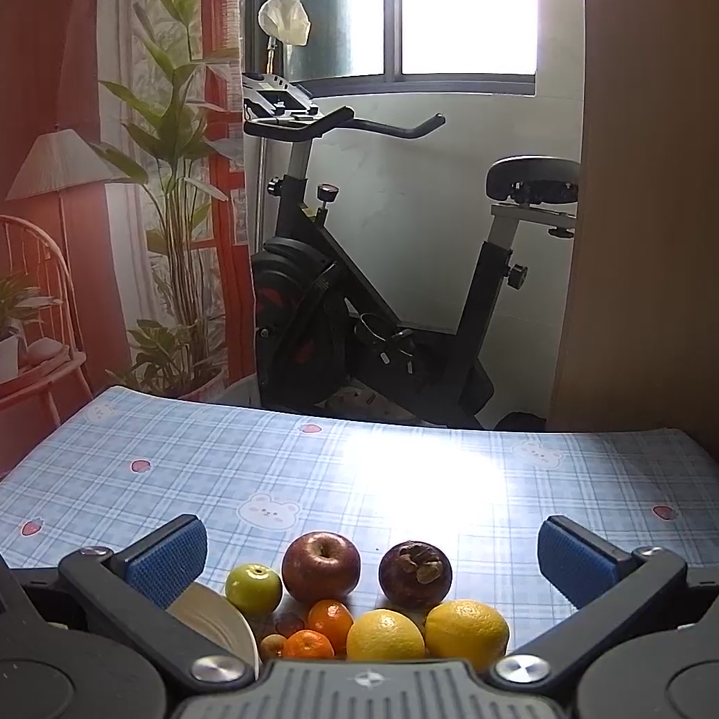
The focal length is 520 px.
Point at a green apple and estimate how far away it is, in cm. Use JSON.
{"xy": [253, 587], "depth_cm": 37.0}
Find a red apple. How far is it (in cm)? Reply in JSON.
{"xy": [321, 566], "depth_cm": 37.8}
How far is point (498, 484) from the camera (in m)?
0.531
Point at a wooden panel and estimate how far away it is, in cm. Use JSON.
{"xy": [680, 211], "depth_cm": 49.3}
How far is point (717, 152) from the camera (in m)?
0.437
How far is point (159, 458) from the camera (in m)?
0.560
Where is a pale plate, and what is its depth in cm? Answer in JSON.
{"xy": [220, 622], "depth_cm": 36.0}
